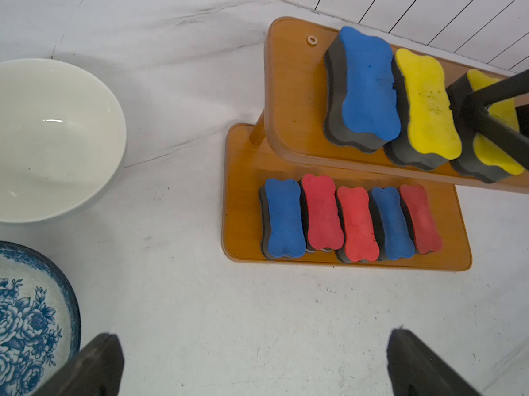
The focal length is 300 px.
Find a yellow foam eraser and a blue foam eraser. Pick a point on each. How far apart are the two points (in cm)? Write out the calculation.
Yellow foam eraser: at (433, 137), depth ≈ 16.8 cm
Blue foam eraser: at (397, 242), depth ≈ 29.4 cm
Difference in the image plane ≈ 9.3 cm
Depth difference = 29.4 − 16.8 = 12.6 cm
Straight-line distance = √(difference in the image plane² + depth difference²) = √(9.3² + 12.6²) = 15.7 cm
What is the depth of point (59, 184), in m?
0.25
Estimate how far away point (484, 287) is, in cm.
34.7
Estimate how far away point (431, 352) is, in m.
0.08
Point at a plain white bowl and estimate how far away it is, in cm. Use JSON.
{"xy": [25, 127], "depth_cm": 25.3}
